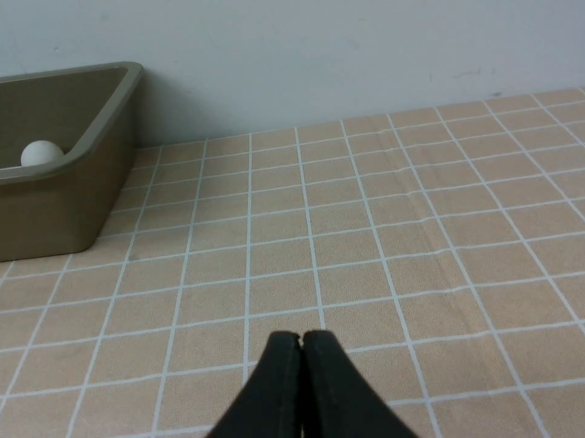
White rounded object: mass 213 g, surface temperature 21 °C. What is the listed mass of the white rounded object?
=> Its listed mass is 213 g.
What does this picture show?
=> An open brownish bin with a white rounded object inside stands on a tiled surface by a plain wall, with dark gripper fingers at the bottom edge.
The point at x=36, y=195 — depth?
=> approx. 38.2 cm
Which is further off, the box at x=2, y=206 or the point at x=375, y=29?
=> the point at x=375, y=29
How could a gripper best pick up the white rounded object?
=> From above, with a gentle grip.
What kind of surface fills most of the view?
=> It is a tan tiled surface with pale grid lines.
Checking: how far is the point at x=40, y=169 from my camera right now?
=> approx. 36.5 cm
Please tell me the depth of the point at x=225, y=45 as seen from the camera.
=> approx. 53.3 cm
